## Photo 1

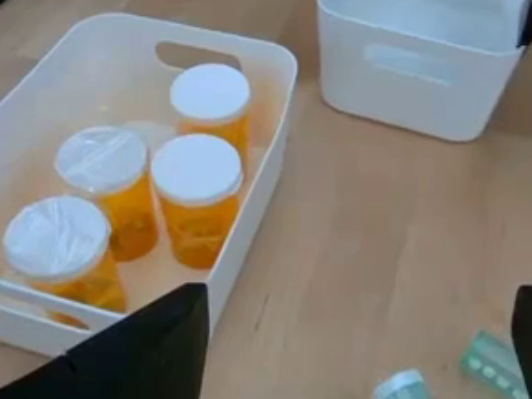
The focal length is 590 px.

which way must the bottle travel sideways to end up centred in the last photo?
right
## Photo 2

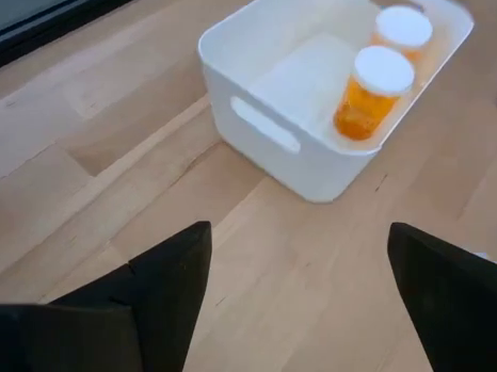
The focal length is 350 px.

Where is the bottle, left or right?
right
